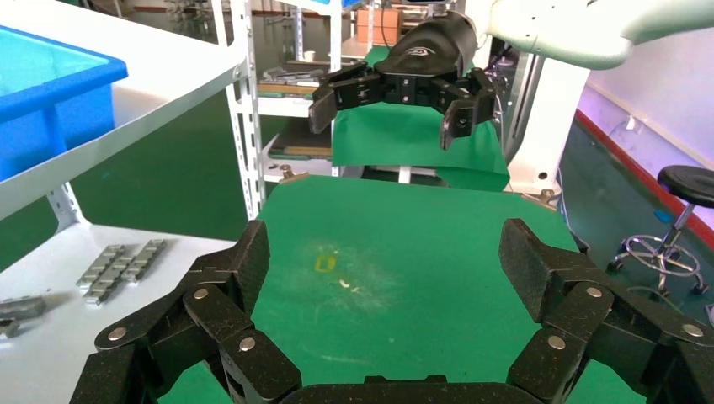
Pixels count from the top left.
Checking: how far is the point at <598, 229> from the point at <683, 235>, in feet?
Estimated: 1.6 feet.
Does the point at <642, 209> appear deeper in the image than the point at <446, 156>? (yes/no)
yes
between the point at <595, 299> and the point at <598, 229> which is further from camera
The point at <598, 229> is the more distant one.
Is the point at <288, 130> more remote from the camera than the point at <578, 130>? (yes/no)
no
Estimate how far from the lens the point at <683, 235> is. Use feet.
I'd estimate 6.9 feet.
Please compute the straight-line distance between the point at <595, 299> and the point at <446, 156>. Use feet.
Best guess: 4.1 feet.
Please estimate how far the point at <288, 130> lies from the point at <578, 130>. Use feet.
I'd say 9.2 feet.
